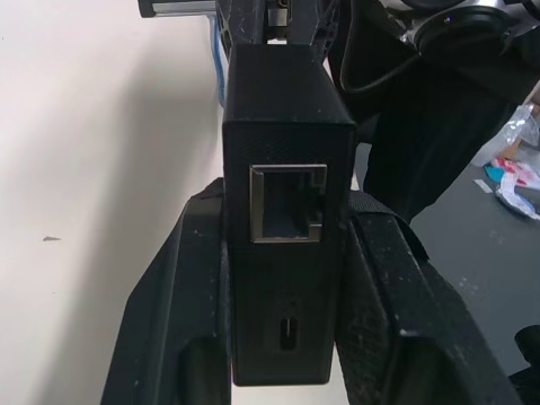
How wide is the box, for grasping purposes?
approximately 19 mm
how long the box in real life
approximately 67 mm
